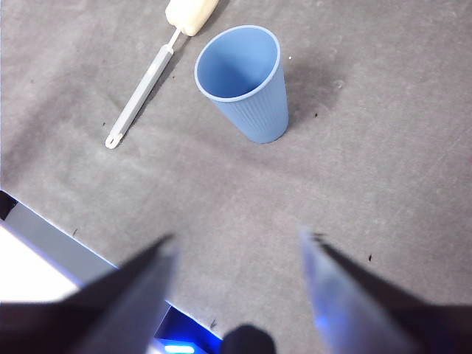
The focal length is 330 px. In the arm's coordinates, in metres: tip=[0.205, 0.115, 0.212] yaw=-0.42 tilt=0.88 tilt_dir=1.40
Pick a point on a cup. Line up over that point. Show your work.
Cup: at (238, 66)
Spot straight below the gripper: (301, 300)
Error right in the image ≈ -0.042 m
Error up in the image ≈ 0.230 m
Image right, in the arm's axes = (cos(yaw), sin(yaw)) = (cos(-0.42), sin(-0.42)) = (0.913, -0.408)
Image up, in the arm's axes = (-sin(yaw), cos(yaw)) = (0.408, 0.913)
Move = error right × image right + error up × image up = -0.042 × (0.913, -0.408) + 0.230 × (0.408, 0.913) = (0.055, 0.227) m
Target = tip + move = (0.205, 0.115) + (0.055, 0.227) = (0.260, 0.342) m
Distance to move = √(0.055² + 0.227²) = 0.234 m
Lined up before moving (within 0.02 m)? 0.234 ≥ 0.02, so no
